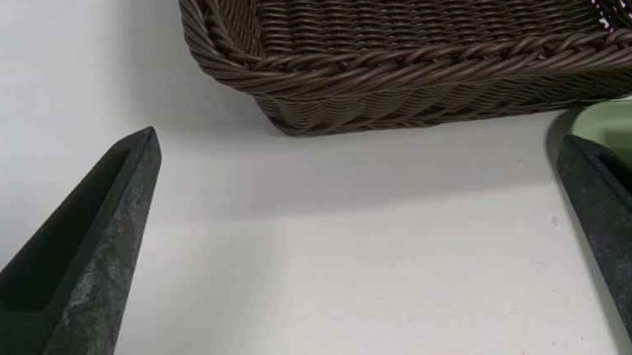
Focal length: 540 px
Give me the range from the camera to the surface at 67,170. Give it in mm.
296

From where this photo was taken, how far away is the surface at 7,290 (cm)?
7.7

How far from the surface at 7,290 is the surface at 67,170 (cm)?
23.9

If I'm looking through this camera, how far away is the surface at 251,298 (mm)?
266

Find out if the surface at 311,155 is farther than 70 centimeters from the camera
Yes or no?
no

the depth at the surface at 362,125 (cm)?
30.8

